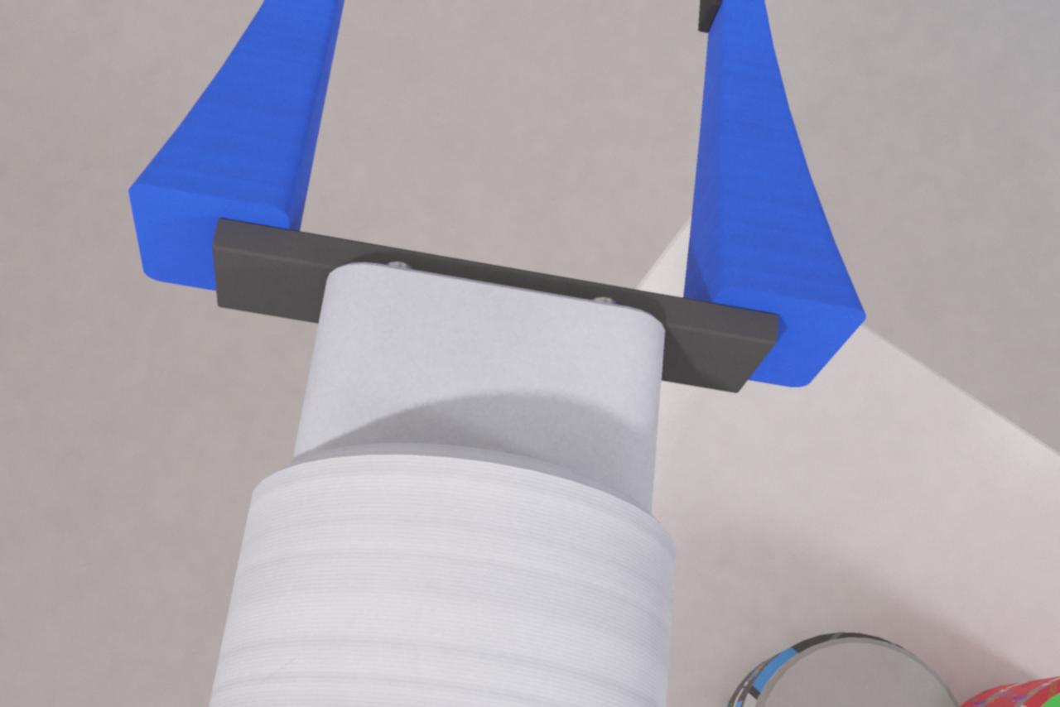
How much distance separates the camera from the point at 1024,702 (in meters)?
0.49

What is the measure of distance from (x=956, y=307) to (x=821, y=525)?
984 mm

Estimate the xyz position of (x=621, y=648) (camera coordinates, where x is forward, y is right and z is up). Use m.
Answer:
(0.194, 0.013, -0.041)

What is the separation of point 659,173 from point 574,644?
1425 millimetres

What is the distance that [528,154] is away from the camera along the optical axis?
5.245 feet

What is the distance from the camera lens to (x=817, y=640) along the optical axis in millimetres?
518

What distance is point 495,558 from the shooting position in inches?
7.40

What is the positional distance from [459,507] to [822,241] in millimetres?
88

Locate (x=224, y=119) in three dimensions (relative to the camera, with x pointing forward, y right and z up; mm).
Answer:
(233, -51, 39)

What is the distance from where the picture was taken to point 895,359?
62.9 centimetres

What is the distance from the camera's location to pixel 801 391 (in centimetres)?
62.7

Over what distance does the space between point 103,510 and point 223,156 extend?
135.8 centimetres

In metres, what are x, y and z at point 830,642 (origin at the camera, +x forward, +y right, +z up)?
(0.501, 0.107, -0.103)

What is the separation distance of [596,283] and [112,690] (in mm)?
1349

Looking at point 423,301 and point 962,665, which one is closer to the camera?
point 423,301

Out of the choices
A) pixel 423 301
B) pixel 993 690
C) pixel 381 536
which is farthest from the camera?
pixel 993 690

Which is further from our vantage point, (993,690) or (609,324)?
(993,690)

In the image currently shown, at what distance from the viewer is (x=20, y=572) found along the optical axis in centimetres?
149.3

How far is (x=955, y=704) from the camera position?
493mm

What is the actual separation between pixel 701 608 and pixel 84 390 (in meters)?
1.10

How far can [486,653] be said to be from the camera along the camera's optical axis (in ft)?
0.60

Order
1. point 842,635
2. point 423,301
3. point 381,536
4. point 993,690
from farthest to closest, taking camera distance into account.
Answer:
point 993,690
point 842,635
point 423,301
point 381,536
